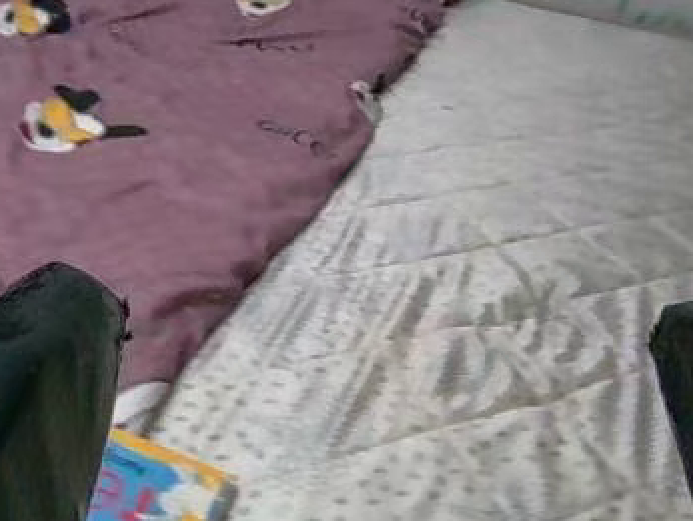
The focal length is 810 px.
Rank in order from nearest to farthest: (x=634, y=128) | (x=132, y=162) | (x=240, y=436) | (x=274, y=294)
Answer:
(x=240, y=436), (x=274, y=294), (x=132, y=162), (x=634, y=128)

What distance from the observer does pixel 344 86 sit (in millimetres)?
949

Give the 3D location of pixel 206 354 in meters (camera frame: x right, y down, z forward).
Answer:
(-0.103, 0.069, 0.596)

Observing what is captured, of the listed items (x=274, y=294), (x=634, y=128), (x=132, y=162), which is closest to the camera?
(x=274, y=294)

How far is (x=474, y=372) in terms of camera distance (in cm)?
61.7

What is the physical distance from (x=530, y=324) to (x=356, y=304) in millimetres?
144

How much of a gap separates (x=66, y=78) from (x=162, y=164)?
0.217 m

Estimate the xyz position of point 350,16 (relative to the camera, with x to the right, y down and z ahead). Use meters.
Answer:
(0.004, -0.331, 1.121)

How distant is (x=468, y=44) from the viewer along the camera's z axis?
1194mm

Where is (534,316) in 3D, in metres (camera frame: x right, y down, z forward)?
(0.155, 0.047, 0.683)

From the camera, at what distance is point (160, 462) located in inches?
19.41

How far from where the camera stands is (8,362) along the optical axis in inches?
2.76

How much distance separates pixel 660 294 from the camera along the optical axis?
0.733 metres

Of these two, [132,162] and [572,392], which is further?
[132,162]

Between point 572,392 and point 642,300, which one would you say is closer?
point 572,392

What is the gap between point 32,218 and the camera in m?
0.679

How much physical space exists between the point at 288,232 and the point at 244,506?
0.956 feet

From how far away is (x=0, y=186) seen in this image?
2.338 feet

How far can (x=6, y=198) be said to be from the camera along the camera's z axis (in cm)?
69.6

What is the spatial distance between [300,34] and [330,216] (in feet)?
1.261

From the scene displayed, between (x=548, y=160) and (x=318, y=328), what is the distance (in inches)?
16.27

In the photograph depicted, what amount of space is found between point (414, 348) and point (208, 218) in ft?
0.696

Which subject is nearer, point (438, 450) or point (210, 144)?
point (438, 450)
